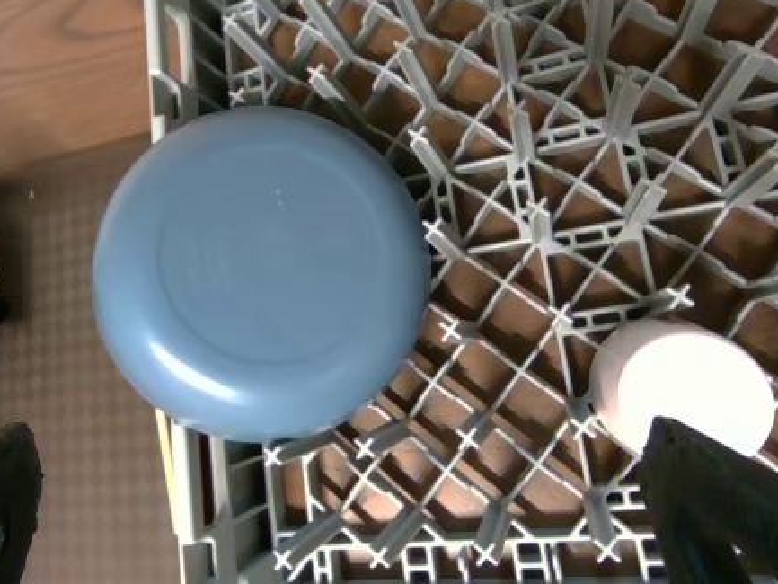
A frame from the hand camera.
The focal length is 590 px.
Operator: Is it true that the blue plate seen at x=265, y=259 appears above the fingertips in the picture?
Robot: yes
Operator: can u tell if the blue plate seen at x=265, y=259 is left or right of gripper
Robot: left
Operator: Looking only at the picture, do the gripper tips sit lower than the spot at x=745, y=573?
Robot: no
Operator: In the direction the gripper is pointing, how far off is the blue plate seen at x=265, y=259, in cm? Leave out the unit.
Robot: 20.4
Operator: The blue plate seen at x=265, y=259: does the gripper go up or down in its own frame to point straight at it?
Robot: down
